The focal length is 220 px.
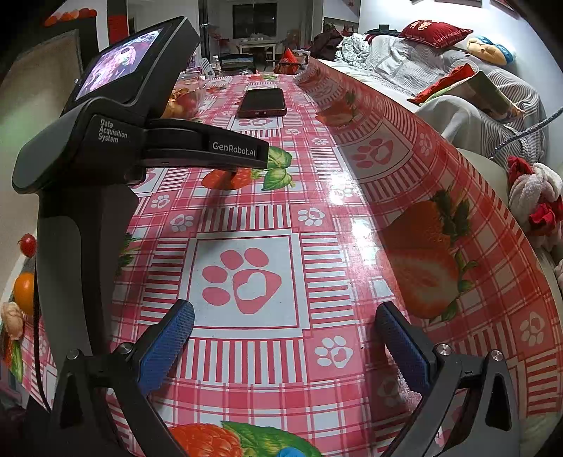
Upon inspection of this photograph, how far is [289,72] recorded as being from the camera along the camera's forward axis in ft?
5.96

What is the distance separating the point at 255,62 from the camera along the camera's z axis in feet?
2.53

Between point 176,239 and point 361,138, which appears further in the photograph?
point 361,138

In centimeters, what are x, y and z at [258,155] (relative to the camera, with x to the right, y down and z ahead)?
(-1.5, -4.9, 11.9)

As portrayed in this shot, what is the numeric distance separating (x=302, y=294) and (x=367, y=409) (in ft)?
0.24

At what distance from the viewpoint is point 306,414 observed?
0.249 feet

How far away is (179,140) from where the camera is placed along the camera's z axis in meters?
0.08

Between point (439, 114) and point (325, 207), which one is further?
point (439, 114)

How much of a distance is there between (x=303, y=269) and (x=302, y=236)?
0.03 m

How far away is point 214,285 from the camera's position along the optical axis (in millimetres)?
121

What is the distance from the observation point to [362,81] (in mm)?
1026

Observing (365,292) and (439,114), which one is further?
(439,114)

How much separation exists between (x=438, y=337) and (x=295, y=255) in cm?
10.2

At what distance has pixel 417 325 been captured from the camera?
99 millimetres

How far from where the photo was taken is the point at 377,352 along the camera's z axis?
0.310 feet

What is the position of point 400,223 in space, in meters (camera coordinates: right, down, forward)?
(0.084, -0.012, 0.140)

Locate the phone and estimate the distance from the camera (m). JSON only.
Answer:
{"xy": [262, 102], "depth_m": 0.300}

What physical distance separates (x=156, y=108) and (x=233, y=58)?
1073mm
